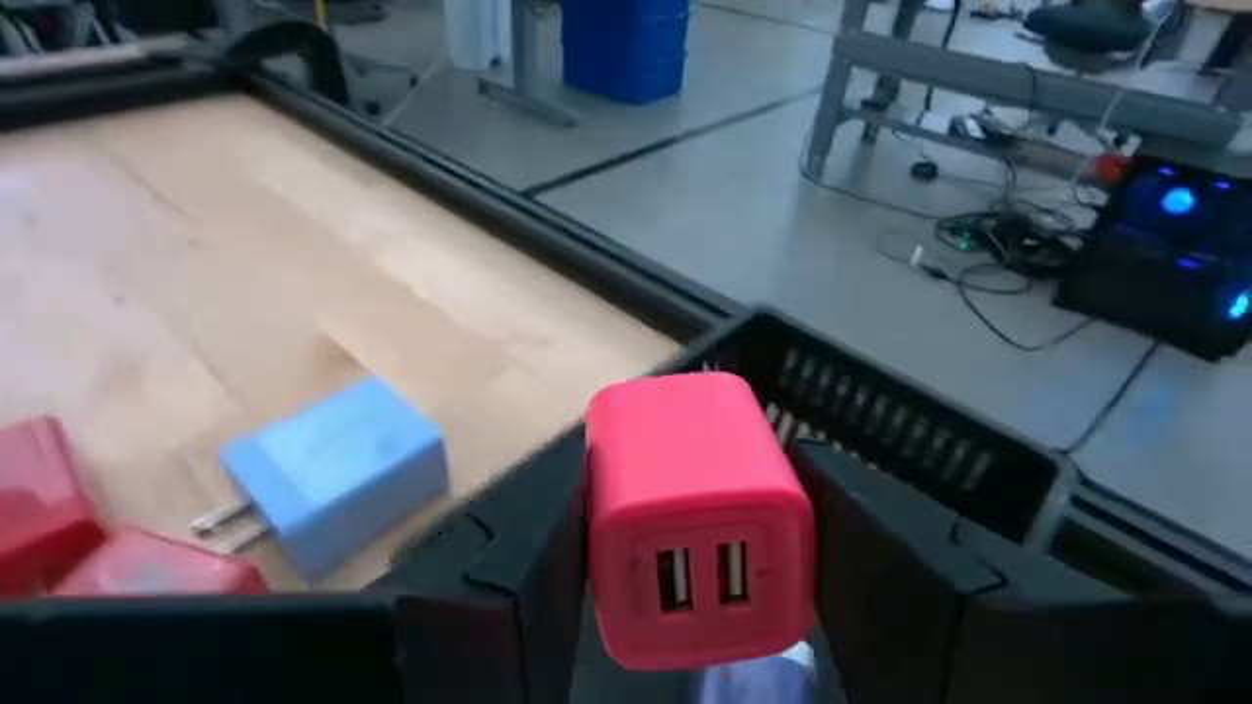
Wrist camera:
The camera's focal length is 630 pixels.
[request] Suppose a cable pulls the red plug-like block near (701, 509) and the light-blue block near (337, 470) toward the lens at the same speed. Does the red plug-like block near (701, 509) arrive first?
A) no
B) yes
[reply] B) yes
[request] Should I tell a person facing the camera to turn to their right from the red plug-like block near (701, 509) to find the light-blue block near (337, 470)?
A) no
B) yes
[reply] B) yes
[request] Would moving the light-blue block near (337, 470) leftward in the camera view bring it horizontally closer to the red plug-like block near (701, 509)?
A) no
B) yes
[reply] A) no
